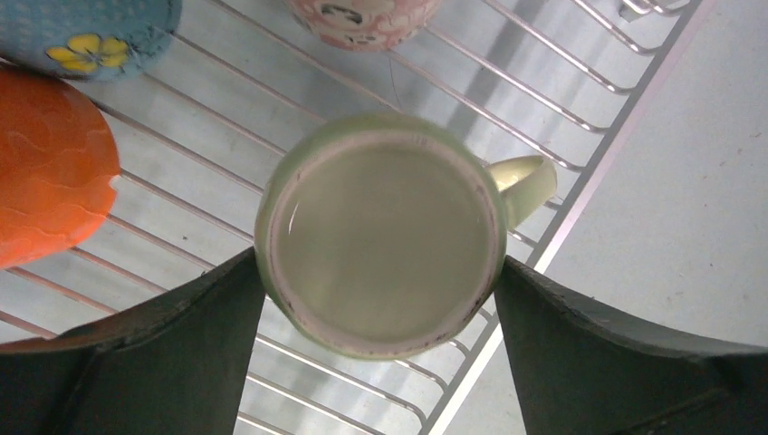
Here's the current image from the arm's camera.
Which is closest to the pincers, the pale green cup or the pink ribbed mug?
[A] the pink ribbed mug
[B] the pale green cup
Answer:
B
